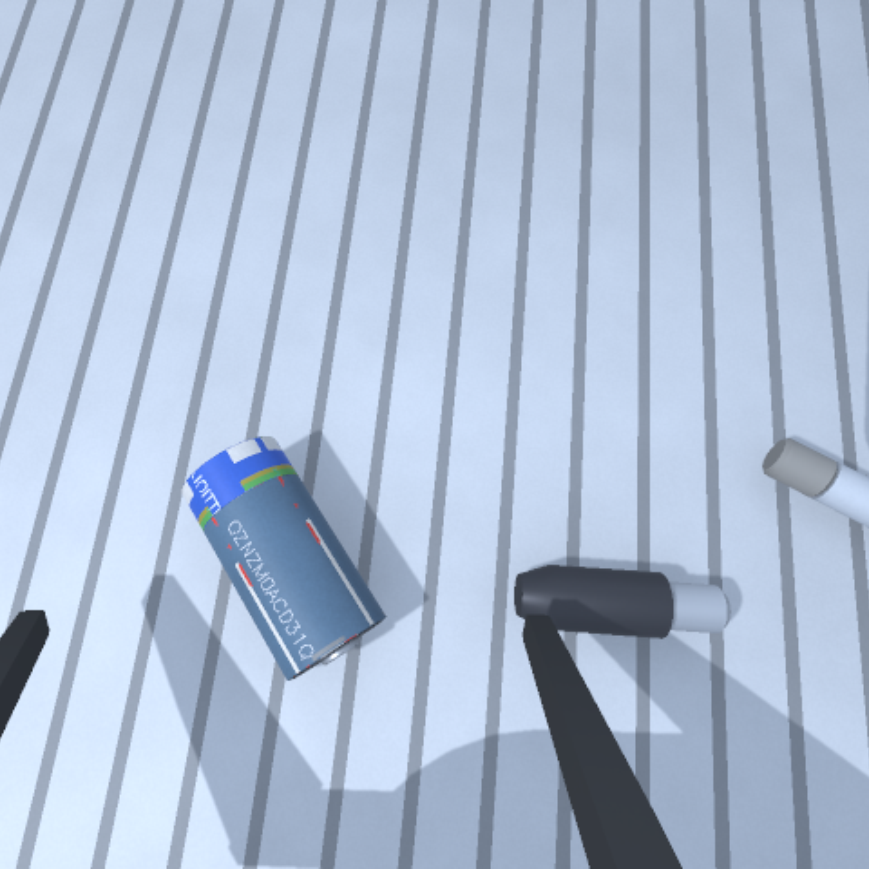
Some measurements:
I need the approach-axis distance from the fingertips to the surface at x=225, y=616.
0.021 meters

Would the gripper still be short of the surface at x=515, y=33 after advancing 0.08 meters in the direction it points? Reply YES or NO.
YES

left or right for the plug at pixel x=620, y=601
Right

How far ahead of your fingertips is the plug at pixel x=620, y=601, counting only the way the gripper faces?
0.010 meters

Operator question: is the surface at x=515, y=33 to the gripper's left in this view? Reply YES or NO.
NO

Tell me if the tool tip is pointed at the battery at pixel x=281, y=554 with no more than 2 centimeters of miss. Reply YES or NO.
YES

